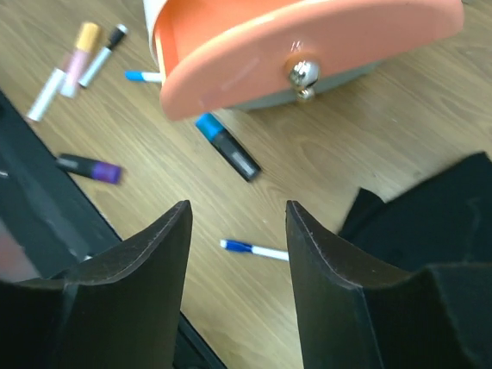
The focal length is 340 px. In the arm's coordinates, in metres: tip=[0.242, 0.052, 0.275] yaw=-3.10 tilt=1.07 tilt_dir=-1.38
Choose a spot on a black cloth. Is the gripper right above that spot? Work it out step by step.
Black cloth: at (464, 214)
Going straight down, the gripper lands at: (303, 217)
Error right in the picture ≈ 0.164 m
Error up in the picture ≈ 0.000 m
Picture right, in the arm's axes = (cos(yaw), sin(yaw)) = (cos(-3.10), sin(-3.10)) = (-0.999, -0.042)
Picture up, in the arm's axes = (-sin(yaw), cos(yaw)) = (0.042, -0.999)
Move = error right × picture right + error up × picture up = 0.164 × (-0.999, -0.042) + 0.000 × (0.042, -0.999) = (-0.164, -0.007) m
Target = tip + move = (0.242, 0.052) + (-0.164, -0.007) = (0.078, 0.045) m
Distance to move = √((-0.164)² + (-0.007)²) = 0.164 m
Lined up (within 0.02 m)? 0.164 ≥ 0.02, so no
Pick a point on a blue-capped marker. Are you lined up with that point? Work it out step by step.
Blue-capped marker: at (209, 127)
Going straight down, the gripper lands at: (303, 217)
Error right in the picture ≈ -0.112 m
Error up in the picture ≈ 0.115 m
Picture right, in the arm's axes = (cos(yaw), sin(yaw)) = (cos(-3.10), sin(-3.10)) = (-0.999, -0.042)
Picture up, in the arm's axes = (-sin(yaw), cos(yaw)) = (0.042, -0.999)
Move = error right × picture right + error up × picture up = -0.112 × (-0.999, -0.042) + 0.115 × (0.042, -0.999) = (0.117, -0.110) m
Target = tip + move = (0.242, 0.052) + (0.117, -0.110) = (0.359, -0.058) m
Distance to move = √(0.117² + (-0.110)²) = 0.161 m
Lined up (within 0.02 m)? 0.161 ≥ 0.02, so no
